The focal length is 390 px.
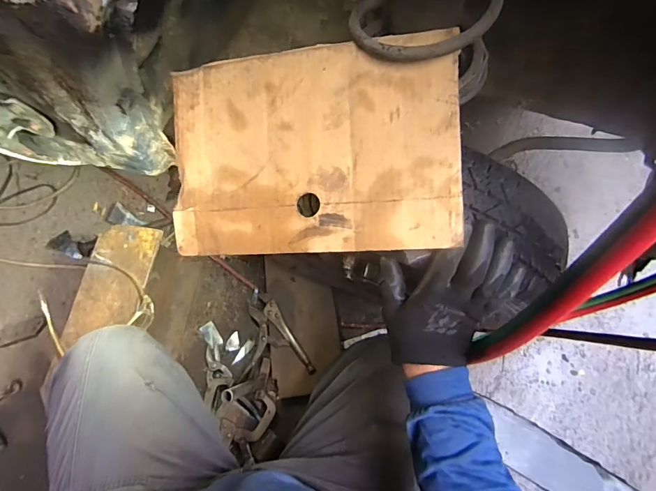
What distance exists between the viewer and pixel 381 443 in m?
0.56

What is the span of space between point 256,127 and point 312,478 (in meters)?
0.45

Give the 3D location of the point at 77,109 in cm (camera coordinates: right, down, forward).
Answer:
(-28.7, -15.6, 44.7)

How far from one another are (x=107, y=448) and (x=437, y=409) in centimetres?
41.2

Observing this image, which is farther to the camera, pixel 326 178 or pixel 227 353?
pixel 227 353

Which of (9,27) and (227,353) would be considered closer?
(9,27)

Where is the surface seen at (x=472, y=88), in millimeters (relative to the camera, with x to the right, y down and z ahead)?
(143, -156, 387)

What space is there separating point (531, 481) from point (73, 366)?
92.9cm

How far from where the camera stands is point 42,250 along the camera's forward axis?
104.9cm

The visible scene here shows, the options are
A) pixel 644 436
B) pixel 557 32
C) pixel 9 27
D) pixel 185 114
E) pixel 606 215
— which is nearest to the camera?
pixel 9 27

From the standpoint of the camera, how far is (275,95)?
395mm

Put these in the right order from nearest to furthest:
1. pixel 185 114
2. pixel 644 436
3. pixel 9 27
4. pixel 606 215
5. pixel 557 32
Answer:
pixel 9 27
pixel 185 114
pixel 557 32
pixel 644 436
pixel 606 215

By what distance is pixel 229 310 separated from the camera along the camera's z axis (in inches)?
38.56

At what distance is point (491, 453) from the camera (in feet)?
1.32

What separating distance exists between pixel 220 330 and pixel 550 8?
877 millimetres

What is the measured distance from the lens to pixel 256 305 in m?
0.94

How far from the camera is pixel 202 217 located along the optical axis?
0.41 metres

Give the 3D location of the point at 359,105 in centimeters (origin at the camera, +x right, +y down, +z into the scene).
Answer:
(3.1, -13.5, 37.6)

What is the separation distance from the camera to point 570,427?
35.16 inches

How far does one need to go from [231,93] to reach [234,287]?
0.66 metres

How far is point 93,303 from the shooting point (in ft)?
2.42

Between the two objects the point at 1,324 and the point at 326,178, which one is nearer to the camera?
the point at 326,178

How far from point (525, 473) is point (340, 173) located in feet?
2.82
